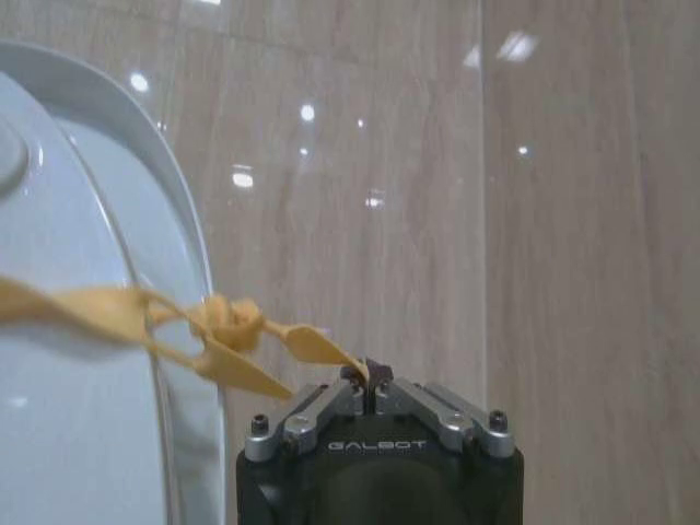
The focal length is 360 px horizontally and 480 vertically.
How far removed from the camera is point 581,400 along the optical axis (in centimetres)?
38.1

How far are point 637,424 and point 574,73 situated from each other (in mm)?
313

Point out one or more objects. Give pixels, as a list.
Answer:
- yellow loop tag [218, 329]
- lid [78, 329]

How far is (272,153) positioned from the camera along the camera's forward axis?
500 mm

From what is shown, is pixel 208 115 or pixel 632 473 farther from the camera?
pixel 208 115

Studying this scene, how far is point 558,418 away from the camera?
1.348 ft

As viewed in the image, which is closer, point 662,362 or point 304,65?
point 662,362

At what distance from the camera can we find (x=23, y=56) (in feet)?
0.80

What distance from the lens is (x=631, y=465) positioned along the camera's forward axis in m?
0.32

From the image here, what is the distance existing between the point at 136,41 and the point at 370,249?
15.85 inches

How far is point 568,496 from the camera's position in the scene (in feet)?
1.27

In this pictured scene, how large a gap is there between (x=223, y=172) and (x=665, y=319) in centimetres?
49.8

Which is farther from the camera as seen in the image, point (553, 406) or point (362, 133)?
point (362, 133)

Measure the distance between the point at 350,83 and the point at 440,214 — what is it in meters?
0.20

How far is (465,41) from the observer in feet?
2.00

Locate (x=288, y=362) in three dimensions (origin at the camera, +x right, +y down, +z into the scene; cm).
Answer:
(-8.8, 9.4, 47.0)

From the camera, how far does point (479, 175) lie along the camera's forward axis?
54.8 cm

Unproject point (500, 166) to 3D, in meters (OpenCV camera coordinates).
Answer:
(0.229, -0.119, 0.556)
